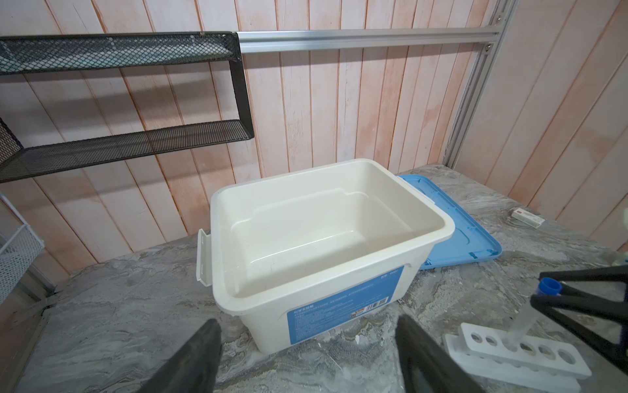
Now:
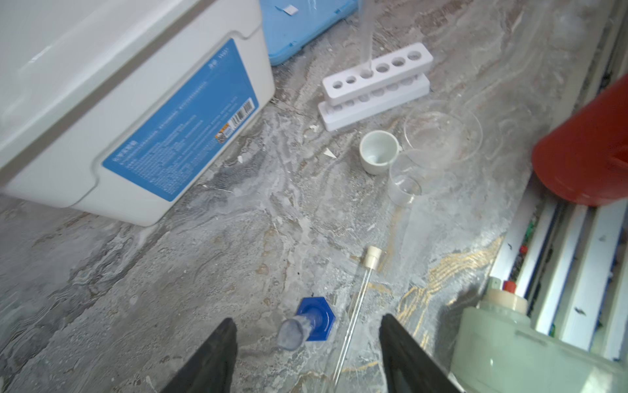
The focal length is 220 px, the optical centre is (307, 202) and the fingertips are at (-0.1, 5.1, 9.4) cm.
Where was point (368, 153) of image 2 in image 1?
out of view
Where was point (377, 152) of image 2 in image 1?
out of view
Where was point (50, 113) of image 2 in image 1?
[301, 289]
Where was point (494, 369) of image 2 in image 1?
out of view
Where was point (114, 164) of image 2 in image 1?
[292, 314]
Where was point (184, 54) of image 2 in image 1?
[375, 270]
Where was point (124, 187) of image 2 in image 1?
[282, 327]
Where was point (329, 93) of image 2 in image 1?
[467, 341]
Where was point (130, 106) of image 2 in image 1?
[329, 289]
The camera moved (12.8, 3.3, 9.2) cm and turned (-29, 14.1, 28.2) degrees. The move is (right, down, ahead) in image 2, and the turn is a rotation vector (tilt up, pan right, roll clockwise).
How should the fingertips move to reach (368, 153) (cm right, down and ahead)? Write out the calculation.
In image 1: out of view, so can't triangulate
Depth ≈ 27.9 cm
Right of the camera ≈ 7.7 cm
Down from the camera ≈ -5.8 cm
Offset = (right, down, depth) - fingertips = (7.7, -5.8, 27.9) - (-0.1, 5.1, 9.4) = (7.8, -10.9, 18.5) cm
Between the fingers? no
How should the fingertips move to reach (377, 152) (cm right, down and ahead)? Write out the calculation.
In image 1: out of view, so can't triangulate
Depth ≈ 28.4 cm
Right of the camera ≈ 9.1 cm
Down from the camera ≈ -6.0 cm
Offset = (right, down, depth) - fingertips = (9.1, -6.0, 28.4) - (-0.1, 5.1, 9.4) = (9.2, -11.1, 19.0) cm
Between the fingers? no
